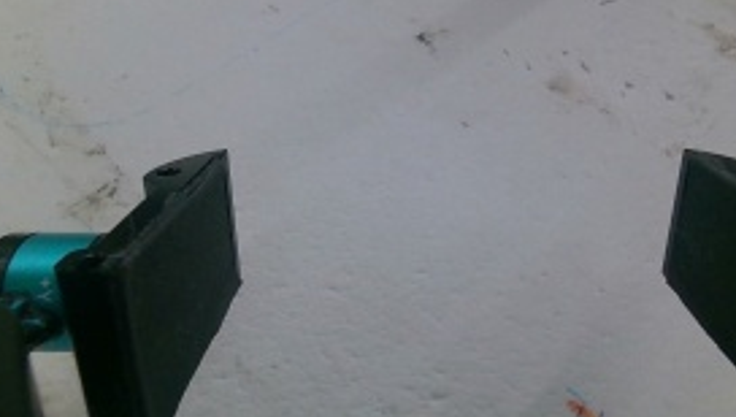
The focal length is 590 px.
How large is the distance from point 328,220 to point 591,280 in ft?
0.24

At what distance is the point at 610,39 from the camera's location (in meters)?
0.22

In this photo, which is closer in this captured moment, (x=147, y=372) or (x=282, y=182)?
(x=147, y=372)

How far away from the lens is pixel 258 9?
22.2cm

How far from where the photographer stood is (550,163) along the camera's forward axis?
0.591ft

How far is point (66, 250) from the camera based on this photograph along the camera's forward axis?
0.267 ft

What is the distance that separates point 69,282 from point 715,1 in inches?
10.25

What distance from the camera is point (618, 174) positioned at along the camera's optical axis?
0.18 meters

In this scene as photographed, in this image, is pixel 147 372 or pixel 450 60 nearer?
pixel 147 372

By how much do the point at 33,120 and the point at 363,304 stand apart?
0.12m

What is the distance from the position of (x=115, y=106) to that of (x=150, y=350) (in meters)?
0.14

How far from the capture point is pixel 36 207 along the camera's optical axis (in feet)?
0.55

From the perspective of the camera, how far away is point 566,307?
0.15m

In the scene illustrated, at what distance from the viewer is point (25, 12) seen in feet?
0.72

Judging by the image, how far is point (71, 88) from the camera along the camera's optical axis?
0.642ft

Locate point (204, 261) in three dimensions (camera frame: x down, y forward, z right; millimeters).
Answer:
(8, 94, -25)

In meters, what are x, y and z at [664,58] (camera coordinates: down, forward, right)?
(-0.056, 0.210, 0.111)

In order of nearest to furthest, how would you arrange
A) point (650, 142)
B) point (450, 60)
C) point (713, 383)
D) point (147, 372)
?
1. point (147, 372)
2. point (713, 383)
3. point (650, 142)
4. point (450, 60)

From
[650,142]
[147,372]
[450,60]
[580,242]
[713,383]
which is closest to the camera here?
[147,372]

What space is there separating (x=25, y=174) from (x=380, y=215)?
0.340 ft

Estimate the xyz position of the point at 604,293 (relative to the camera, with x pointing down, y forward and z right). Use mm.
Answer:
(23, 155, 63)

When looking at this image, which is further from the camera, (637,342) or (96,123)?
(96,123)
